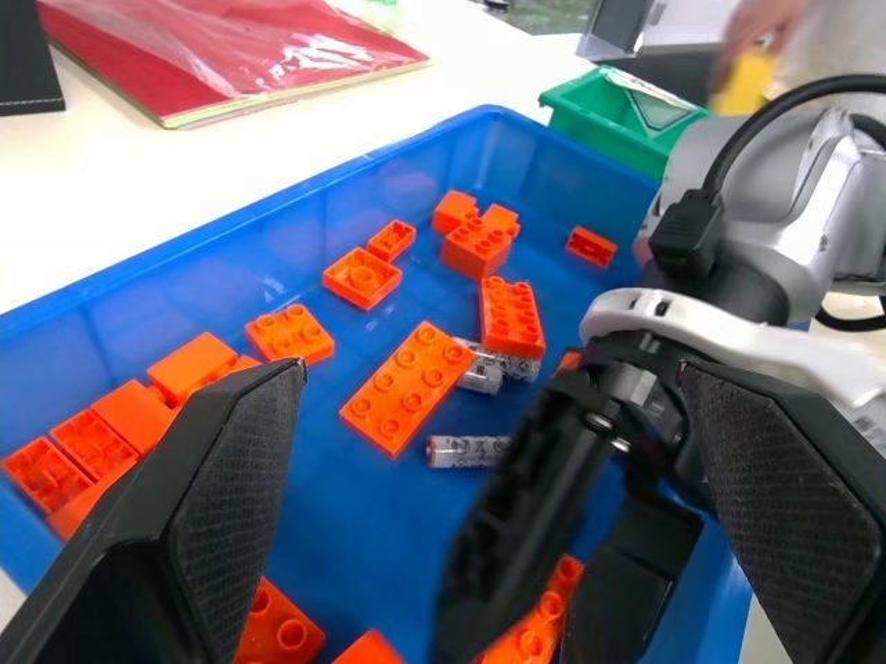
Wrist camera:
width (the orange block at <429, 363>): 3.0 cm
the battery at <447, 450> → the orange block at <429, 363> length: 4.3 cm
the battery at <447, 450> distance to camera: 22.0 cm
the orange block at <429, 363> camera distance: 24.6 cm
